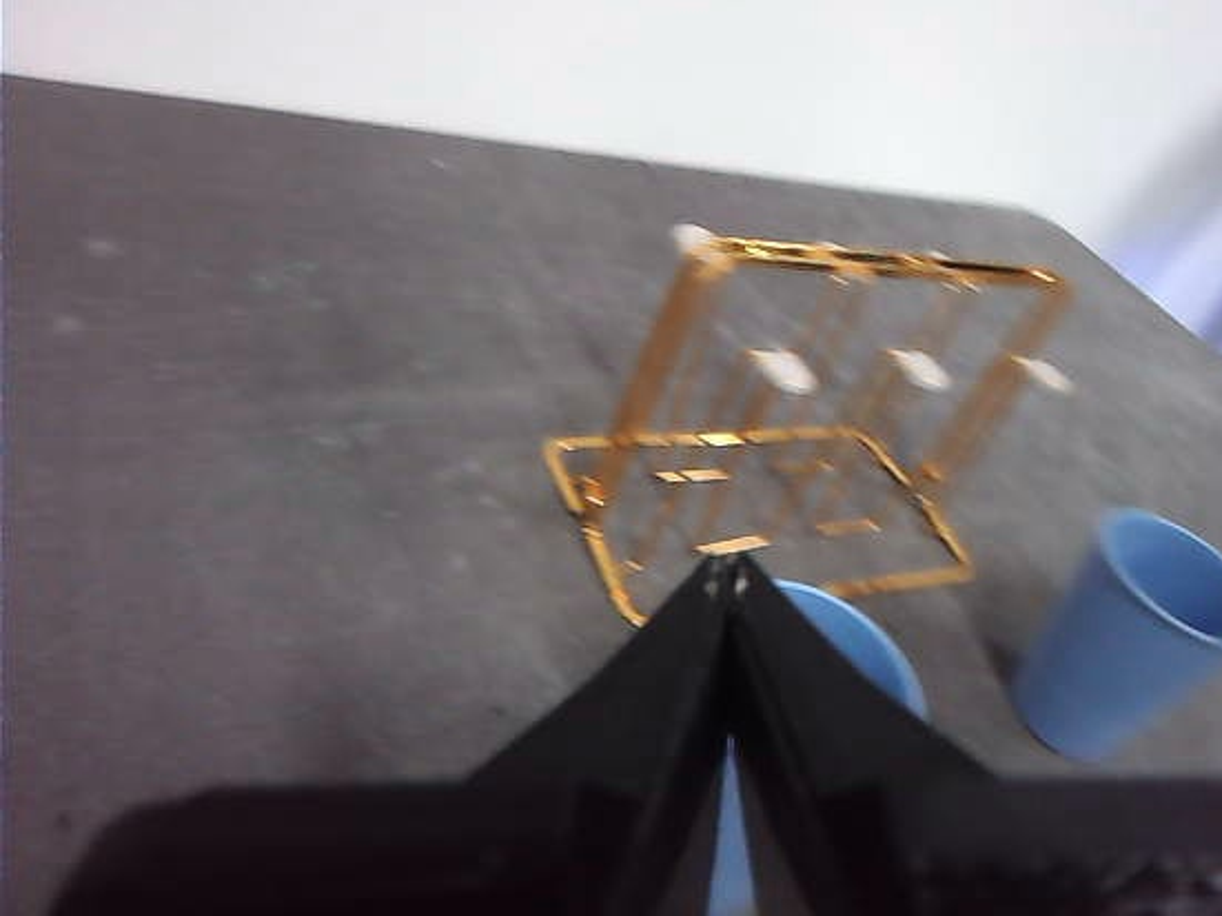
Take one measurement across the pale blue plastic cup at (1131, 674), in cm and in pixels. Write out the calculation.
True size ~ 12.1 cm
Edges: (1085, 759), (1205, 544)
Size in the image = sqrt((1205 - 1085)**2 + (759 - 544)**2) = 246 px
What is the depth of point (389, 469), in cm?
48.6
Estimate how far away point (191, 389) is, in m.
0.48
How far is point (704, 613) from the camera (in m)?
0.11
